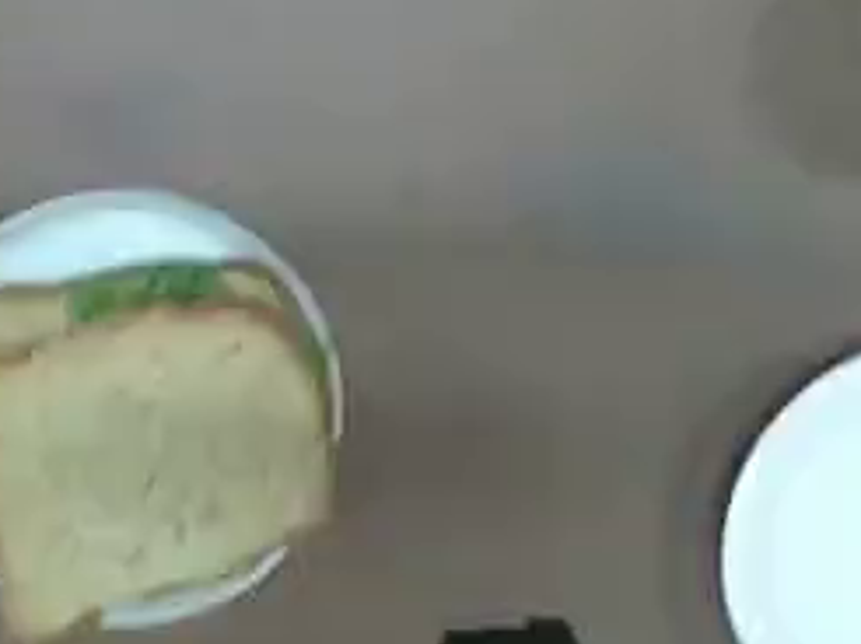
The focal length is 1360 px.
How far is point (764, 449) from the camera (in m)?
0.567
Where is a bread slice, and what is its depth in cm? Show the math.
Location: (145, 453)
Endpoints: (107, 321), (189, 581)
Size in pixels = √((189 − 107)² + (581 − 321)²) = 273 px
Physical size ≈ 10.5 cm
Distance = focal length × physical size ÷ size in pixels = 1360 × 10.5 ÷ 273 = 52.3 cm
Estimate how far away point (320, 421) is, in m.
0.525
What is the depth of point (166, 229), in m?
0.568
